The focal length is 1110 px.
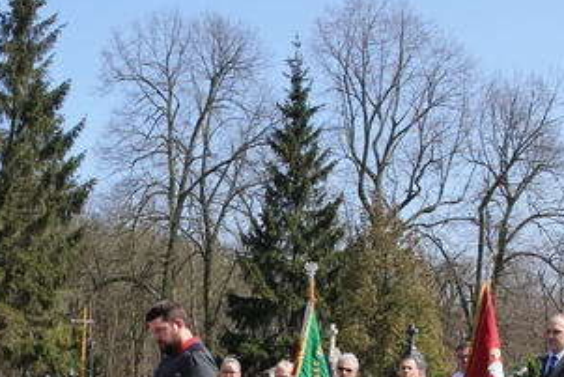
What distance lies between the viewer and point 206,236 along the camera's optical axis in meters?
46.8

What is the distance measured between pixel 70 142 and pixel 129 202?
7.81 m

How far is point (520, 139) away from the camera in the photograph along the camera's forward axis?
49072mm

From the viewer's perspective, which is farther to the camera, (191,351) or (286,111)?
(286,111)

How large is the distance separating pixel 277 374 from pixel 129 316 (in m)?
44.8

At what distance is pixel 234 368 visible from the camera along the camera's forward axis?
1215 centimetres

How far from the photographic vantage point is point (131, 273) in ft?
170

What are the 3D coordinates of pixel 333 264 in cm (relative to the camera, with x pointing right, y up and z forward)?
(196, -295, 4372)

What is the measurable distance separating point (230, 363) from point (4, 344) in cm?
2537

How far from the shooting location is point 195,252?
1865 inches

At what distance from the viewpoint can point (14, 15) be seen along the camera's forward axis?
132ft

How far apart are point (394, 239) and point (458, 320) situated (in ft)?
40.9

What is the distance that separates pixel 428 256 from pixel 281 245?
6.76 m

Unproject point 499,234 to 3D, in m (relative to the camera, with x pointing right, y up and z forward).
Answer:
(8.82, -1.93, 47.27)

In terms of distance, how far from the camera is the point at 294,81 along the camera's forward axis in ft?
151

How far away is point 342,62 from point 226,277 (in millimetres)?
10813

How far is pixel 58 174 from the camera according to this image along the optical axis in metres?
39.3

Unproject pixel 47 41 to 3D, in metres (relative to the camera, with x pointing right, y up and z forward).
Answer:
(-8.51, 5.35, 40.38)

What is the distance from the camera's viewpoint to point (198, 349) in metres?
7.48

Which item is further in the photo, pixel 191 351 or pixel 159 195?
pixel 159 195

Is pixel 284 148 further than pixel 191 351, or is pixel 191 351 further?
pixel 284 148
